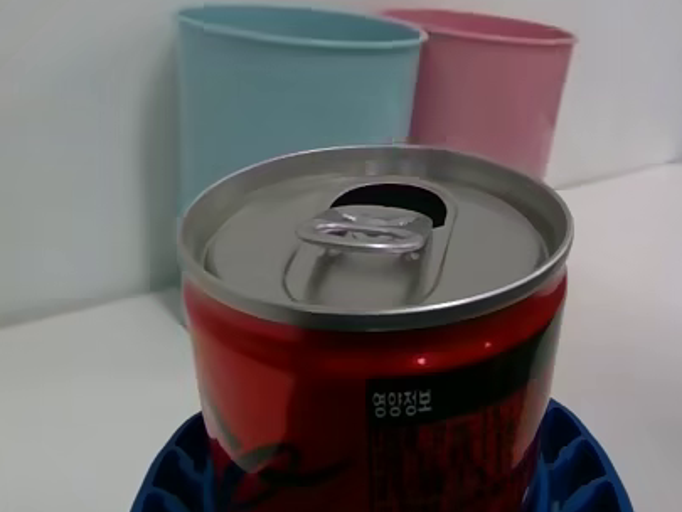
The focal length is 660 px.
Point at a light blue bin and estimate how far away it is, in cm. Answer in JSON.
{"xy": [239, 86], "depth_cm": 37.5}
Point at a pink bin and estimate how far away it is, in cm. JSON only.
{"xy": [506, 91], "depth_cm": 48.5}
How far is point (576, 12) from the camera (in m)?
0.74
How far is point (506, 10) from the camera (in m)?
0.67
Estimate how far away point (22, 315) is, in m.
0.47
